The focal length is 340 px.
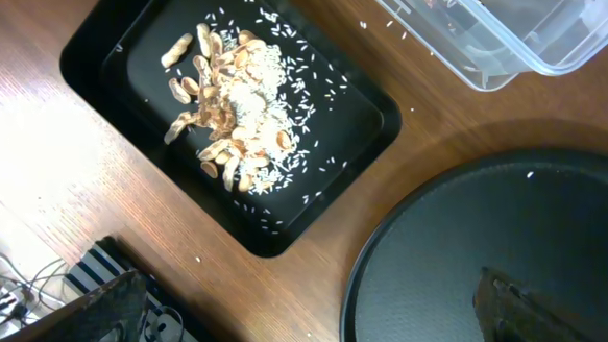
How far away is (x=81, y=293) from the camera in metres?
0.370

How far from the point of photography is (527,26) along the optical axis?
0.293 meters

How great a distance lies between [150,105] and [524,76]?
1.190ft

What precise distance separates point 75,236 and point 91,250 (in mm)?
34

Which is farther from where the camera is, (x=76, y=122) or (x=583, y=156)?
(x=76, y=122)

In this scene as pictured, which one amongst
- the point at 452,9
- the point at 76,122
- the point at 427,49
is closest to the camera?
the point at 452,9

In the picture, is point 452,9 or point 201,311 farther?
point 201,311

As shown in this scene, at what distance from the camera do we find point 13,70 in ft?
1.179

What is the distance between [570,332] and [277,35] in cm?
31.5

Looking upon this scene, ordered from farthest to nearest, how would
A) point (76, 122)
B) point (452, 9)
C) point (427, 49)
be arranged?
1. point (76, 122)
2. point (427, 49)
3. point (452, 9)

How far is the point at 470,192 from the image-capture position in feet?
1.045

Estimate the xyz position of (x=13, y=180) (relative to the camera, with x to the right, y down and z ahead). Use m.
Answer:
(-0.318, 0.011, 0.377)

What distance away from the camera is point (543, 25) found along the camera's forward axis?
0.290 m

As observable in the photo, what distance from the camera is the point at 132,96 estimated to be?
34.8 centimetres

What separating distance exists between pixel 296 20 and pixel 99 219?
0.965 feet

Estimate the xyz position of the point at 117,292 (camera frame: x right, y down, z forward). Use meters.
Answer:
(-0.045, 0.029, 0.083)

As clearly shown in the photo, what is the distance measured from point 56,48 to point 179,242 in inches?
9.28

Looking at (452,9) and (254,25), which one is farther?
(254,25)

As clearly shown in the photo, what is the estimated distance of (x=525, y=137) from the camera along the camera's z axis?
311mm

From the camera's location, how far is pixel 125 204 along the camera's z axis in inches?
14.39

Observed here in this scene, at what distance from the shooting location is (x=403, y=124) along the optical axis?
322mm

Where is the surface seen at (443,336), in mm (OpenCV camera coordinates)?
(143, 169, 341)
